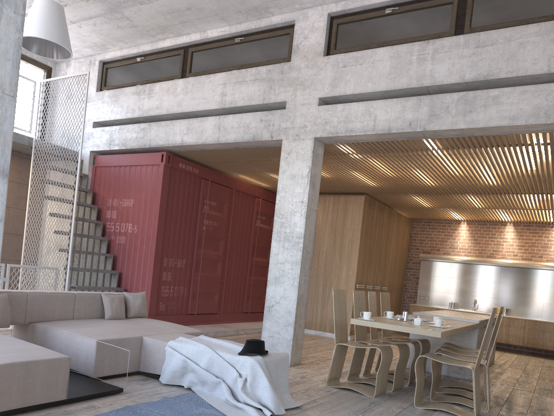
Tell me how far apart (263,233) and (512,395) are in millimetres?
6467

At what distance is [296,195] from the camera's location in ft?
22.9

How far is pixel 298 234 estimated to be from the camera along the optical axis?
22.5 ft

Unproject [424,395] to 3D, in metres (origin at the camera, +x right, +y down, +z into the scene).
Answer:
(1.81, 2.28, 5.65)

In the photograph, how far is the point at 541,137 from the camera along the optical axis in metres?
6.31

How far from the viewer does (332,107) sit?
272 inches

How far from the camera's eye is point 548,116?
216 inches

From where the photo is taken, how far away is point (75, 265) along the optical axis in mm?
9263

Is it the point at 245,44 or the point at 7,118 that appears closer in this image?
the point at 7,118

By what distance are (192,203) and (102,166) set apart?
189 cm

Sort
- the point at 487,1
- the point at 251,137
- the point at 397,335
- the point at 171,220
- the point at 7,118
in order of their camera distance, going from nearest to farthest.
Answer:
1. the point at 7,118
2. the point at 487,1
3. the point at 251,137
4. the point at 171,220
5. the point at 397,335

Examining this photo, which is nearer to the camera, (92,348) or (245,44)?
(92,348)

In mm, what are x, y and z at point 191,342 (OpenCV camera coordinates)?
(-901, 1396, 4894)

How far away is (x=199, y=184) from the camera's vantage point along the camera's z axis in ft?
30.9

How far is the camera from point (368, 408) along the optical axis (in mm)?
4750

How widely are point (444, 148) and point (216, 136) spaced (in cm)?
346

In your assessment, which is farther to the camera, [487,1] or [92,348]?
[487,1]

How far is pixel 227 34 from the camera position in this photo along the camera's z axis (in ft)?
26.7

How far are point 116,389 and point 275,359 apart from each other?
1555 millimetres

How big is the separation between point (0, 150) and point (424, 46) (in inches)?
216

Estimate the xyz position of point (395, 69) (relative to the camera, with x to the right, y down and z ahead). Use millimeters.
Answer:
(1523, -1761, 6536)

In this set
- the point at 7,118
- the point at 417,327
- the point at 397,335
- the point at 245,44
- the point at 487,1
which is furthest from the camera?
the point at 397,335

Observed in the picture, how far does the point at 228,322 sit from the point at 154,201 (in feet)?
10.6
